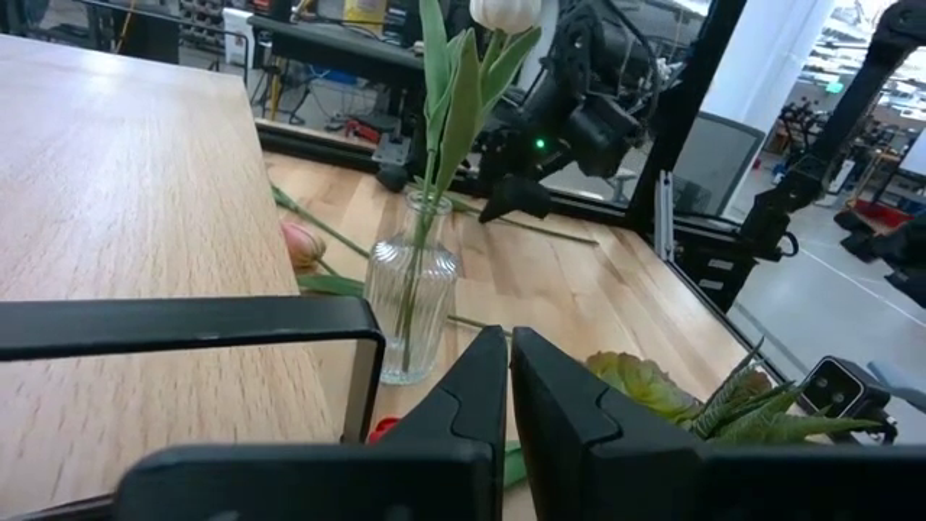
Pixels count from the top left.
**Would you need to slide right to line up with the vase? Return a boolean.**
False

**Tell me how much farther the gripper must advance to line up with the vase. Measure in meters. Tell me briefly.**
0.203 m forward.

